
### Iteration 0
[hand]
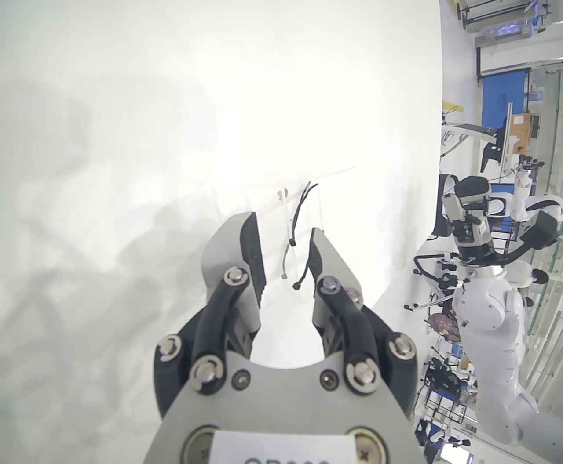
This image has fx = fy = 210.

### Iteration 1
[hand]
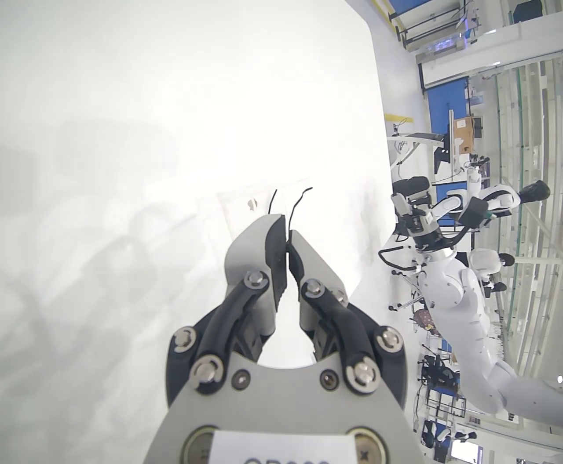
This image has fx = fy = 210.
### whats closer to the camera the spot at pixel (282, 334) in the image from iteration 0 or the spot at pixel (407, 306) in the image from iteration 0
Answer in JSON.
{"estimate": "spot at pixel (282, 334) in the image from iteration 0"}

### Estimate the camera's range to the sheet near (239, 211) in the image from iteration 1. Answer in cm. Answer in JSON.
{"estimate_cm": 21.9}

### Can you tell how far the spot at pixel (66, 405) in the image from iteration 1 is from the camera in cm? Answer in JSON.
{"estimate_cm": 10.9}

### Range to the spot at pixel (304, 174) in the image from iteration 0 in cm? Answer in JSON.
{"estimate_cm": 20.5}

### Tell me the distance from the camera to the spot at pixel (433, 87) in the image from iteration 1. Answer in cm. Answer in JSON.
{"estimate_cm": 464.0}

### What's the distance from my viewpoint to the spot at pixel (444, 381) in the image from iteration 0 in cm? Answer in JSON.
{"estimate_cm": 403.5}

